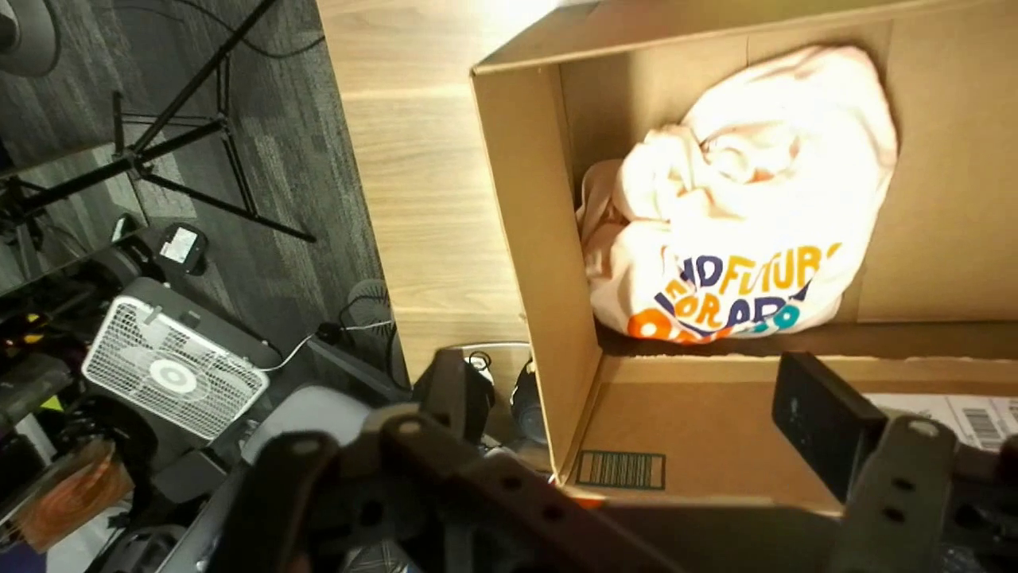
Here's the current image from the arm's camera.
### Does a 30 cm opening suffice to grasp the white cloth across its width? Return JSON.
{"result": true}

